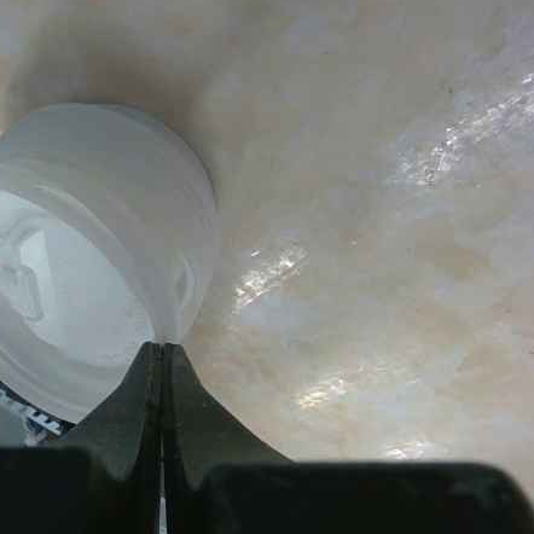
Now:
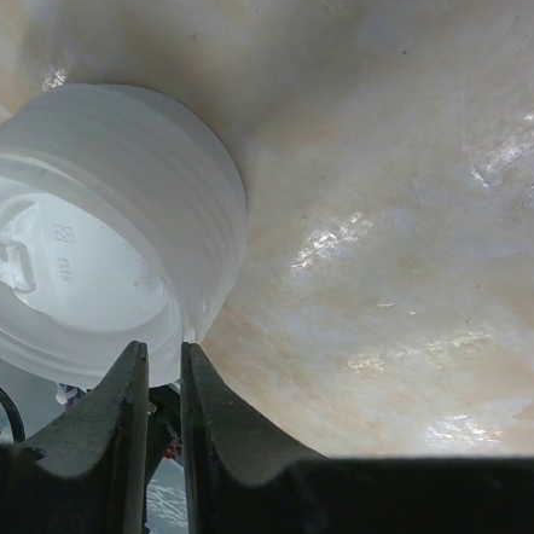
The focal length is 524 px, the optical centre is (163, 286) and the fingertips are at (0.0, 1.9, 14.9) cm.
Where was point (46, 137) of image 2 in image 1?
[50, 147]
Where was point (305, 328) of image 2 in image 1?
[267, 317]
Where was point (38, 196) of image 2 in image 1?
[43, 221]
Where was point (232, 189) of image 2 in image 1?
[204, 185]
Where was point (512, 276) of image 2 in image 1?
[435, 234]
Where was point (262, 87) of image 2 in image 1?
[215, 94]
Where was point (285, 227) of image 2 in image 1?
[243, 220]
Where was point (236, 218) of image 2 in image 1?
[210, 211]
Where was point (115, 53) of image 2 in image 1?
[80, 78]
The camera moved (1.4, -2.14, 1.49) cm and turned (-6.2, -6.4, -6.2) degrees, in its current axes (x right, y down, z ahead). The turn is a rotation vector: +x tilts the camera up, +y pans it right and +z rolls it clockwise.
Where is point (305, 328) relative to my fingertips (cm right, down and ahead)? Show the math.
Same point in image 1: (267, 317)
Lens distortion: small
Without the rotation = (267, 317) rotated by (6.2, 6.4, 6.2) degrees = (328, 275)
Parallax in y = 275 - 328 = -53 px
Pixels from centre = 275 - 286 = -11 px
Depth = (focal length · move down - pixels from centre · move ahead) / parallax = (524 · (-2.14) - (-11) · 1.49) / (-53) = (-1121.36 - (-16.39)) / (-53) = -1104.97 / (-53) = 20.8 cm
Right of the camera = (x - centre x) · depth / focal length = (305 - 163) · 20.8 / 524 = 5.6 cm
Down from the camera = (y - centre y) · depth / focal length = (328 - 286) · 20.8 / 524 = 1.7 cm
Offset = (right, down, depth) - fingertips = (5.6, 1.7, 20.8) - (0.0, 1.9, 14.9) = (5.6, -0.2, 5.9) cm
If I closed now, would that point be between the fingertips? no
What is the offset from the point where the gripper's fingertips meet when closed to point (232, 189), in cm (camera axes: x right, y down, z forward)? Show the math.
Same point in image 1: (204, 185)
Lens distortion: small
Without the rotation = (204, 185) rotated by (6.2, 6.4, 6.2) degrees = (280, 131)
Parallax in y = 131 - 189 = -58 px
Pixels from centre = 131 - 286 = -155 px
Depth = (focal length · move down - pixels from centre · move ahead) / parallax = (524 · (-2.14) - (-155) · 1.49) / (-58) = (-1121.36 - (-230.95)) / (-58) = -890.41 / (-58) = 15.4 cm
Right of the camera = (x - centre x) · depth / focal length = (232 - 163) · 15.4 / 524 = 2.0 cm
Down from the camera = (y - centre y) · depth / focal length = (189 - 286) · 15.4 / 524 = -2.9 cm
Offset = (right, down, depth) - fingertips = (2.0, -2.9, 15.4) - (0.0, 1.9, 14.9) = (2.0, -4.8, 0.5) cm
If I closed now, would that point be between the fingertips? no
